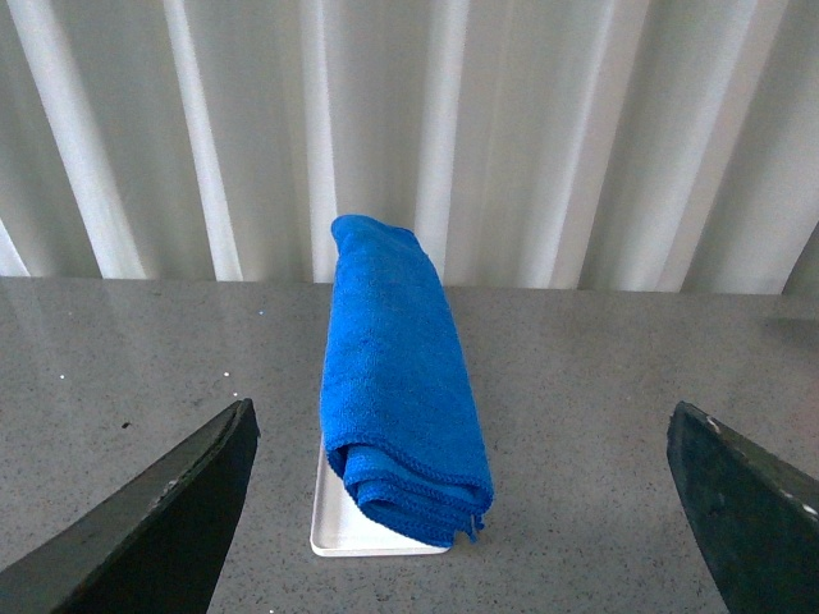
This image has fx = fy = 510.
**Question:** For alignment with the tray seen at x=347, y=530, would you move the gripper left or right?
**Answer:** I'd say left.

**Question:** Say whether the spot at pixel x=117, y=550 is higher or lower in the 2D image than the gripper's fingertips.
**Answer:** The spot at pixel x=117, y=550 is lower in the 2D image.

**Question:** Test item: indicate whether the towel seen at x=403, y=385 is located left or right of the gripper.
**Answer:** The answer is left.

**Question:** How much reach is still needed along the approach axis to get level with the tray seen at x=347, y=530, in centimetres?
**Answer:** Roughly 17.8 cm.

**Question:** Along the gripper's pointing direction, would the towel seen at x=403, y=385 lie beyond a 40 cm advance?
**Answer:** No

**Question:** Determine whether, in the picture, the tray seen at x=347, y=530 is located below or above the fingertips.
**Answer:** In the picture, the tray seen at x=347, y=530 is below the fingertips.

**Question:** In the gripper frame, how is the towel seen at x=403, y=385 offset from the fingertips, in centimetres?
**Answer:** The gripper should go 1.2 cm to the left, 13.0 cm down and 17.9 cm forward.

